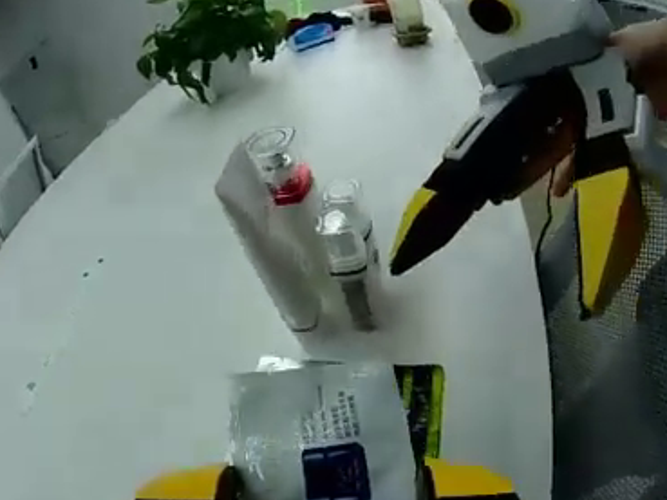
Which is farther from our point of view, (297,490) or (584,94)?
(584,94)

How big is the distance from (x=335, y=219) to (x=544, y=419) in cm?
21.8

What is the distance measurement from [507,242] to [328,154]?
30.3 cm

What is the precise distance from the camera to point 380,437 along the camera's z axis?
0.12 metres

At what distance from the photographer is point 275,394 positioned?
133 mm

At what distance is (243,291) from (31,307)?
442 mm

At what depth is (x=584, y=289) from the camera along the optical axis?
0.10 meters

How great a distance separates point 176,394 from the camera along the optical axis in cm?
32.8

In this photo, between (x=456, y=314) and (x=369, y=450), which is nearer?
(x=369, y=450)

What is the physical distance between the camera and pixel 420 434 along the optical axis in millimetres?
253

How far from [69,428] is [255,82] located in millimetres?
923

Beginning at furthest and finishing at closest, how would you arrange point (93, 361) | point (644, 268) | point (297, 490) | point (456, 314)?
point (93, 361)
point (456, 314)
point (644, 268)
point (297, 490)

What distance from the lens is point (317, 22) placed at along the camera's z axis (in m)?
1.14

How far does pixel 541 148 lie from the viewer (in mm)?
195

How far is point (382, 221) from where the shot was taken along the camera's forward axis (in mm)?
429

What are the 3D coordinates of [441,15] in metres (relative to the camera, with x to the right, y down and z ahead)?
(0.389, -0.846, 1.137)

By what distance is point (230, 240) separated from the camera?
472mm

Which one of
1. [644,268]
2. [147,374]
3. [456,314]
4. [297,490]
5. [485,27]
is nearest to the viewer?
[297,490]

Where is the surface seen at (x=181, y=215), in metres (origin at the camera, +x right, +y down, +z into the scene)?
(-0.230, -0.056, 0.549)

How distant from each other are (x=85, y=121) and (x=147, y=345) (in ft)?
10.64

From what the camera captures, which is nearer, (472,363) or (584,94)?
(584,94)

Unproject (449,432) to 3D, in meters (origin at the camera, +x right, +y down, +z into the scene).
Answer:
(0.088, 0.133, 0.250)

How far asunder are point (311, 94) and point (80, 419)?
2.366ft
